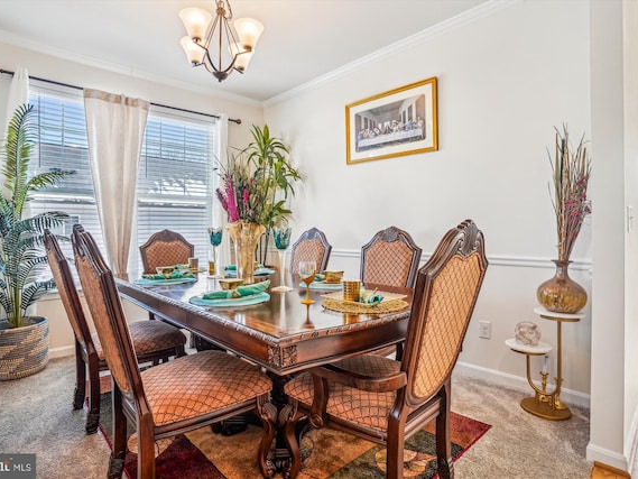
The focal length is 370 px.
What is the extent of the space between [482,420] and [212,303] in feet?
5.33

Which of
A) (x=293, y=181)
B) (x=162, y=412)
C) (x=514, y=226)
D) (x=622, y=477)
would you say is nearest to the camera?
(x=162, y=412)

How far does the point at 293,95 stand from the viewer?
4190mm

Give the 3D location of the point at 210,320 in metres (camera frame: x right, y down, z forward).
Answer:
(-0.41, 0.30, 1.37)

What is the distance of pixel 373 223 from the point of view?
3.38 m

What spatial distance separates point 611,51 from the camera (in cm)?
157

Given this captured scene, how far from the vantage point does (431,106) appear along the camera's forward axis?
9.56ft

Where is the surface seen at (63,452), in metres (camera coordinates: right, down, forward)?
(-1.21, 1.01, 1.73)

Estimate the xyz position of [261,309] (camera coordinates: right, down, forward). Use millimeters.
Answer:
(-233, 283, 1489)

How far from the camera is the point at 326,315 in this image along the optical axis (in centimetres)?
137

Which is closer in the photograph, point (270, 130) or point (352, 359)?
point (352, 359)

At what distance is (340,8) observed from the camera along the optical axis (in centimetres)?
261

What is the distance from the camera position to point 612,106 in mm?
1573

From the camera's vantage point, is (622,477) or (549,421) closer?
(622,477)

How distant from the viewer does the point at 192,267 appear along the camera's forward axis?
2547 millimetres

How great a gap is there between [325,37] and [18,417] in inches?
131

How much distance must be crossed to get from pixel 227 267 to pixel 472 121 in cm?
209

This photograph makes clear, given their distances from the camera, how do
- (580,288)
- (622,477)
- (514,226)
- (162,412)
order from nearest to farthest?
(162,412) < (622,477) < (580,288) < (514,226)

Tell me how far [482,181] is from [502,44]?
37.0 inches

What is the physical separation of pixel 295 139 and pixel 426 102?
168cm

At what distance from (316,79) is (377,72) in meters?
0.77

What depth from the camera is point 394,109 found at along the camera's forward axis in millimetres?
3171

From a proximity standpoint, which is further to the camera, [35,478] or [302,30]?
[302,30]
